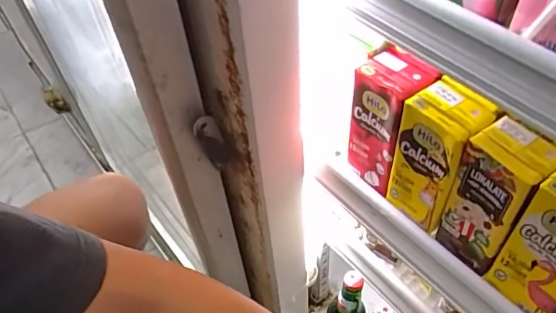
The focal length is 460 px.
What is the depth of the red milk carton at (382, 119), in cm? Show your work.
Endpoints: (415, 56), (359, 175)
Actual size ~ 10.9 cm
Size in pixels = sqrt((415 - 359)**2 + (175 - 56)**2) = 132 px
Distance = focal length * actual size / size in pixels = 460 * 10.9 / 132 = 38.0 cm
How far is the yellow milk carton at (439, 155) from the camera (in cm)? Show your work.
Endpoints: (463, 85), (397, 208)
Actual size ~ 10.7 cm
Size in pixels = sqrt((463 - 397)**2 + (208 - 85)**2) = 140 px
Distance = focal length * actual size / size in pixels = 460 * 10.7 / 140 = 35.2 cm
